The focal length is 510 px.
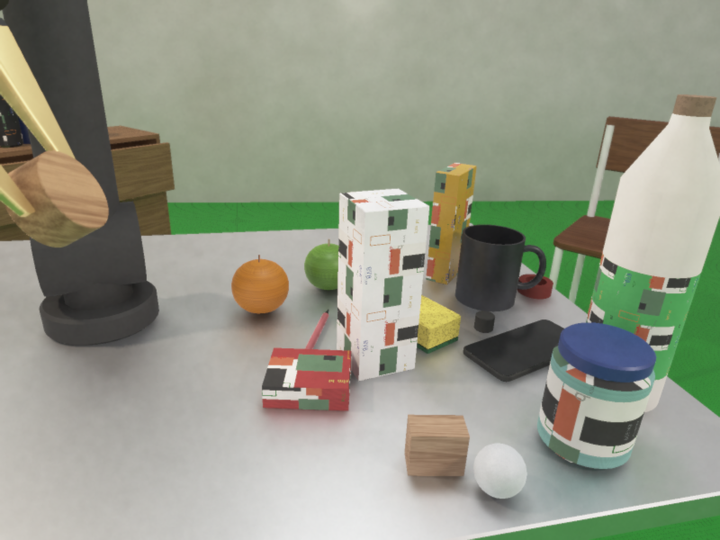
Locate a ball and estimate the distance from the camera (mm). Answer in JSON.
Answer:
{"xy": [499, 471], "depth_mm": 408}

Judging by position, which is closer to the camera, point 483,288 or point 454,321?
point 454,321

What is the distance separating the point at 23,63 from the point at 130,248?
34.7cm

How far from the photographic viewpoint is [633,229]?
1.568ft

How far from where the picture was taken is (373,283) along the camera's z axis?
527 millimetres

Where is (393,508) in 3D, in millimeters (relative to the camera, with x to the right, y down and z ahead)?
(27, 193, 415)

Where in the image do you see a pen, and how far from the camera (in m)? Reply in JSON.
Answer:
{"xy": [318, 331], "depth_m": 0.649}

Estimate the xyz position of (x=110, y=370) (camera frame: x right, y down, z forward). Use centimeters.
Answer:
(-27.9, 11.2, 57.3)

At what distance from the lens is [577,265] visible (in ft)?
7.146

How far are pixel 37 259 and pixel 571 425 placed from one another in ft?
1.886

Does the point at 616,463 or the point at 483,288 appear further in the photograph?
the point at 483,288

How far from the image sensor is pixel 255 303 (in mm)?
670

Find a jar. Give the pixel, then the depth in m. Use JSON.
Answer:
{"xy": [596, 394], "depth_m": 0.428}

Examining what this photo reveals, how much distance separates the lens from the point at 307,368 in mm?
541

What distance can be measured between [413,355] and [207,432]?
0.236m

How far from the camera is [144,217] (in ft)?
5.228

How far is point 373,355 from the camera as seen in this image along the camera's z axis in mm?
564

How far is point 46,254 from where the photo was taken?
57.2 centimetres

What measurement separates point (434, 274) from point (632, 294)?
354 millimetres

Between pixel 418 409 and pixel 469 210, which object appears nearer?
pixel 418 409

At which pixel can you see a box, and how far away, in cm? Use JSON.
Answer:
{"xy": [380, 279], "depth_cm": 52.8}
